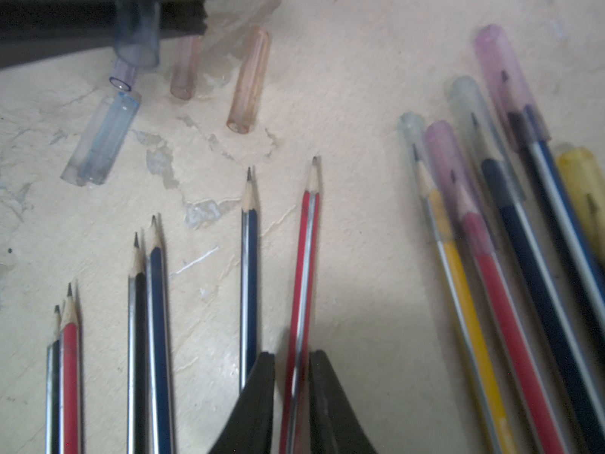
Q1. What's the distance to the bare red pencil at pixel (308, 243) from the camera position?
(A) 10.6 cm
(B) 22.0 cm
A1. A

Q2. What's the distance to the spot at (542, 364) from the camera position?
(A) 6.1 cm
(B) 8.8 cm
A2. B

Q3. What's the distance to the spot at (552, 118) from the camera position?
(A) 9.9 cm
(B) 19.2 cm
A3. A

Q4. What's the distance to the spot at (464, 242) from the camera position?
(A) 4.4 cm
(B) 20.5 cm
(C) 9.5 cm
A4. C

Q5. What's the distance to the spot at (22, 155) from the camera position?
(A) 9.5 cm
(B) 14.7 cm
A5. B

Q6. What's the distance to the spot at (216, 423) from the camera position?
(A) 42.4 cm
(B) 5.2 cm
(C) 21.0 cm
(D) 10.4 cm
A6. D

